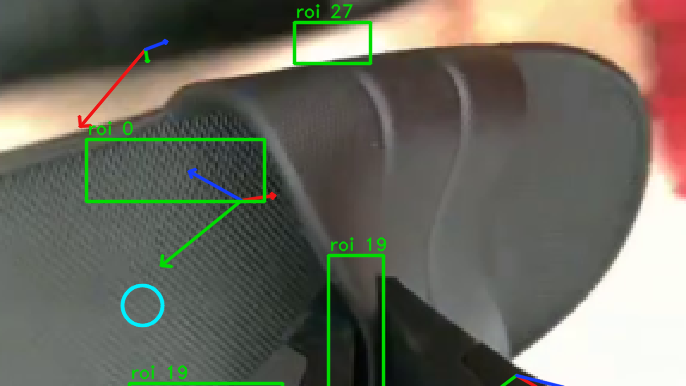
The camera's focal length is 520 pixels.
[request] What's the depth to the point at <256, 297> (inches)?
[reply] 5
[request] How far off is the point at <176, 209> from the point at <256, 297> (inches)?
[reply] 1
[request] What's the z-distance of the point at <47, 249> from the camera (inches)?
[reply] 5
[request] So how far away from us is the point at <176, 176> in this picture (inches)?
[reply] 5
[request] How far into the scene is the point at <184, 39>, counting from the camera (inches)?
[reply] 5
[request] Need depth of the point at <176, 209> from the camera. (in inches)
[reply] 5
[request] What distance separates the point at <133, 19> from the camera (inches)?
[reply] 5
